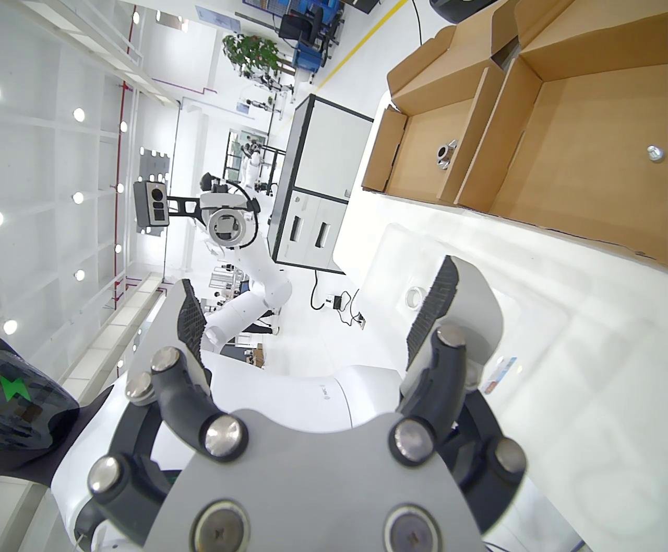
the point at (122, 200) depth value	5.4 m
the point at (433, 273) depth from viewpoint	0.5 m
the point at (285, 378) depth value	0.5 m
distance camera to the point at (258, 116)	5.6 m
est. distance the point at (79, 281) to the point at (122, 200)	1.9 m
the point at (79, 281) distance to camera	4.6 m
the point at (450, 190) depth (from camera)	0.4 m
